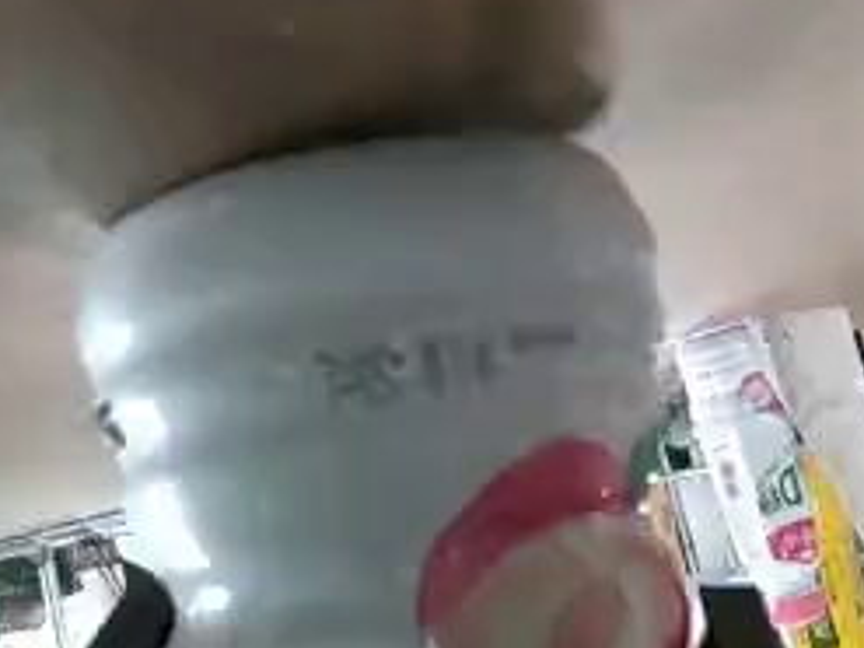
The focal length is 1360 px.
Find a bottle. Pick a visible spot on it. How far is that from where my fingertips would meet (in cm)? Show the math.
Where the fingertips would meet: at (451, 635), depth ≈ 15.6 cm
Bottle: at (397, 492), depth ≈ 11.6 cm
Ahead = object depth - fingertip depth = 11.6 - 15.6 = -4.0 cm
Right of the fingertips ≈ -0.3 cm
Down from the fingertips ≈ -2.5 cm
Total distance = √(ahead² + right² + down²) = √((-4.0)² + (-0.3)² + (-2.5)²) = 4.7 cm
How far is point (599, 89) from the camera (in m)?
0.136
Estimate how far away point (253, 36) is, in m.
0.096
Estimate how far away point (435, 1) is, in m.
0.098
